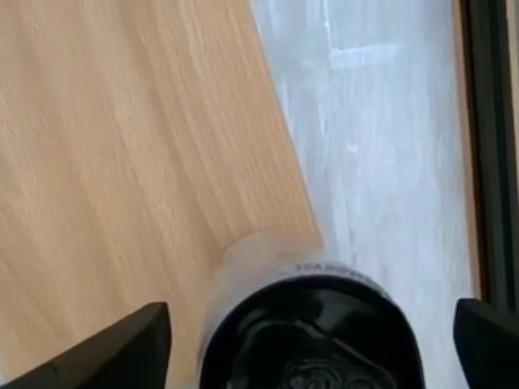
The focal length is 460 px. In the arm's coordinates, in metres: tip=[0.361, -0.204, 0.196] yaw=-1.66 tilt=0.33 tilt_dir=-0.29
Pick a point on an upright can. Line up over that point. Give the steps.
Upright can: pixel (311, 379)
Spot straight below the gripper: (310, 330)
Gap right in the picture ~ 0.000 m
Gap up in the picture ~ -0.010 m
Picture right, in the arm's axes = (cos(yaw), sin(yaw)) = (cos(-1.66), sin(-1.66)) = (-0.089, -0.996)
Picture up, in the arm's axes = (-sin(yaw), cos(yaw)) = (0.996, -0.089)
Move = gap right * picture right + gap up * picture up = 0.000 * (-0.089, -0.996) + (-0.010) * (0.996, -0.089) = (-0.010, 0.001) m
Target = tip + move = (0.361, -0.204) + (-0.010, 0.001) = (0.351, -0.203) m
Length of the move = sqrt((-0.010)**2 + 0.001**2) = 0.010 m
Lined up already (within 0.02 m)? 0.010 < 0.02, so yes
